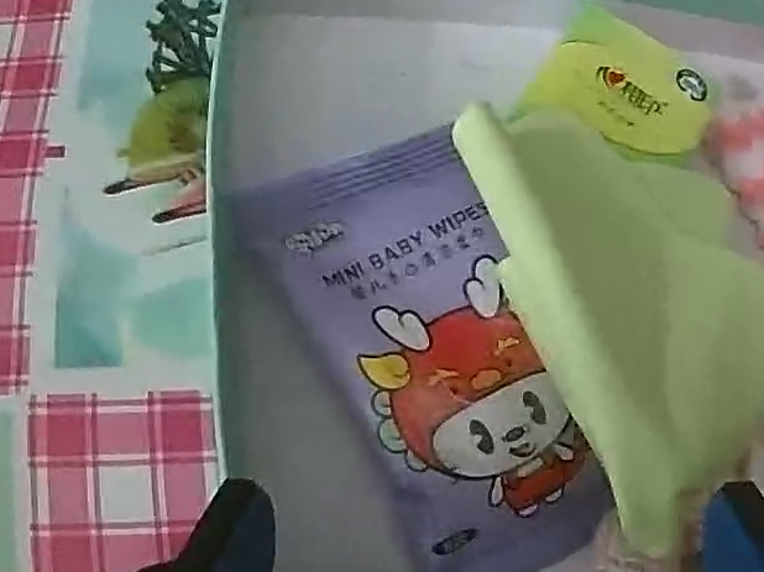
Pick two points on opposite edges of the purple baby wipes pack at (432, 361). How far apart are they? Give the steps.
Physical size ≈ 9.9 cm
Opposite edges: (334, 164), (537, 571)
Apparent size = √((537 - 334)² + (571 - 164)²) = 455 px
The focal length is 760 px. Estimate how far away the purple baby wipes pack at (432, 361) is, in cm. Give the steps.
Distance = focal length · physical size / apparent size = 760 · 9.9 / 455 = 16.5 cm
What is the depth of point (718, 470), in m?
0.139
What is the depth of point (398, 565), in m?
0.153
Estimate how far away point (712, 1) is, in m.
0.226
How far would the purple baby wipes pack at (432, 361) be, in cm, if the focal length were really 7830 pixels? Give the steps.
Distance = focal length · physical size / apparent size = 7830 · 9.9 / 455 = 170.4 cm
